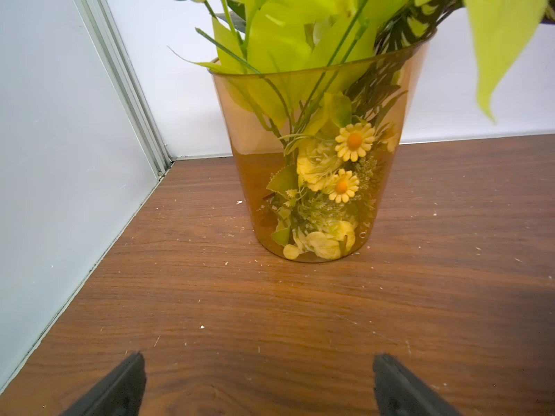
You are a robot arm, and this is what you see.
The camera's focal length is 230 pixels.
Query: What's the depth to the spot at (295, 154)? Report lengths in cm. Digits only.
Result: 18.1
Query: Given 20cm, is the spot at (79, 104) nearer the camera than that? True or false?
Result: False
Query: Would the spot at (138, 24) be farther from the viewpoint than the spot at (76, 246)? True or false?
Result: True
Query: between the spot at (455, 328) and the spot at (259, 92) which is further from camera
Result: spot at (455, 328)
Query: For this image, determine the depth of the spot at (249, 353). Report lengths in cm. Digits only.
Result: 18.4
